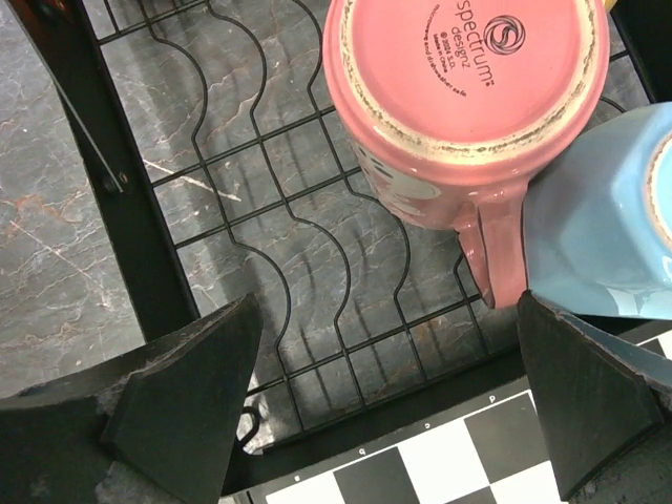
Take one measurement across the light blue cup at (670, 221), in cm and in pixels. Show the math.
Actual size ≈ 7.0 cm
Edge pixels: (670, 103), (670, 318)
Apparent size = 318 - 103 = 215 px
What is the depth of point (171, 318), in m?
0.220
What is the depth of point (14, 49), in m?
0.284
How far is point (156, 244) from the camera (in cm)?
23.4
